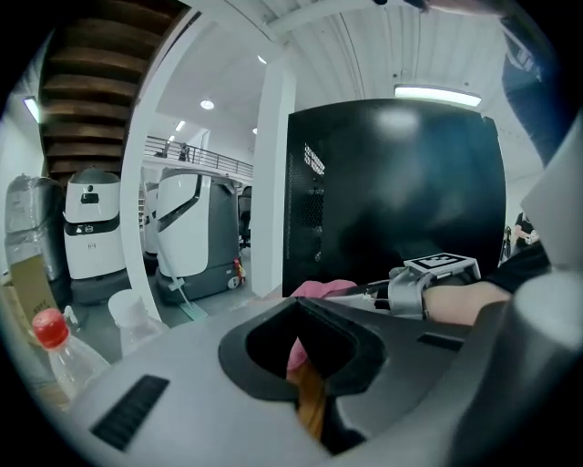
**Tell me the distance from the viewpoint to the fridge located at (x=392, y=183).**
6.4 inches

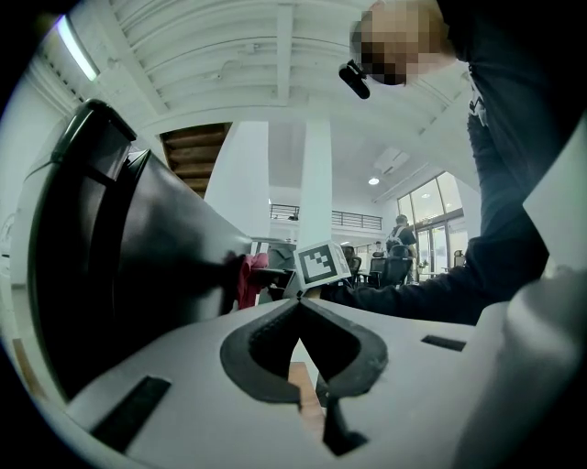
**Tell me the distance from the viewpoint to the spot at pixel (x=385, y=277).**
60.7 inches

